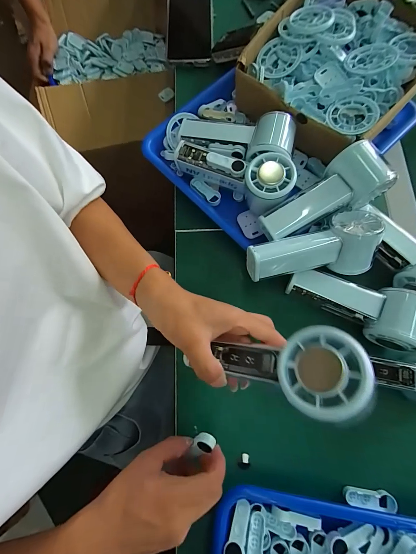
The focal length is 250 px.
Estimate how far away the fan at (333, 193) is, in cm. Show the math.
Endpoints: (268, 239), (377, 153)
Physical size: about 16.6 cm
Size in pixels = sqrt((377 - 268)^2 + (239 - 153)^2) = 139 px
Depth = focal length * physical size / size in pixels = 250 * 16.6 / 139 = 29.9 cm
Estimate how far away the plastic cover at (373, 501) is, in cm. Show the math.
Endpoints: (343, 494), (397, 503)
Physical size: about 5.7 cm
Size in pixels = sqrt((397 - 343)^2 + (503 - 494)^2) = 55 px
Depth = focal length * physical size / size in pixels = 250 * 5.7 / 55 = 25.9 cm
